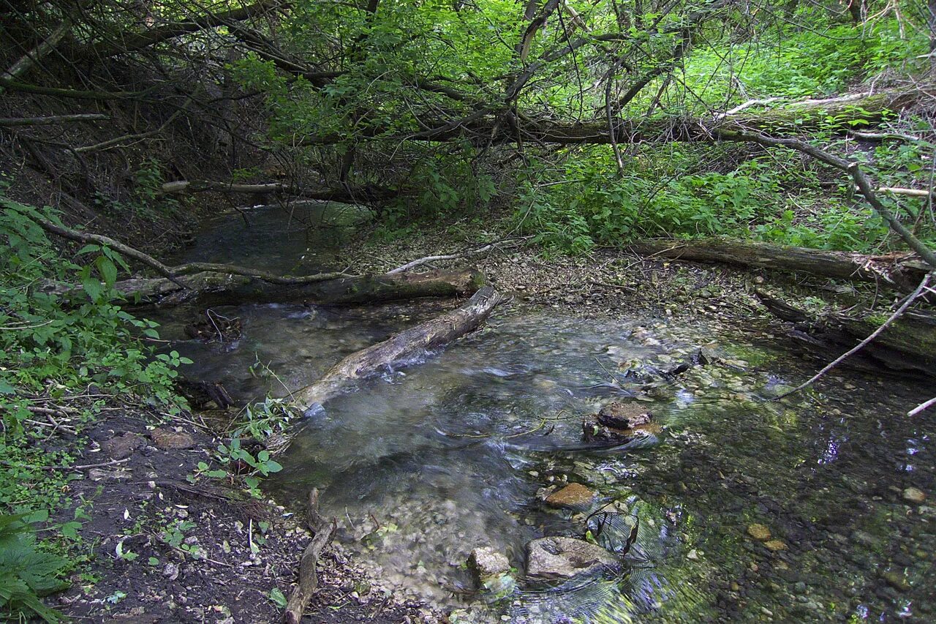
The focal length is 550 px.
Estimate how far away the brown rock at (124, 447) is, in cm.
322.3
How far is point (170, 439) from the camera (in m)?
3.504
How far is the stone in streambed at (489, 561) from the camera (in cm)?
288.1
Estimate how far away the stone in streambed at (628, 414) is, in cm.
406.4
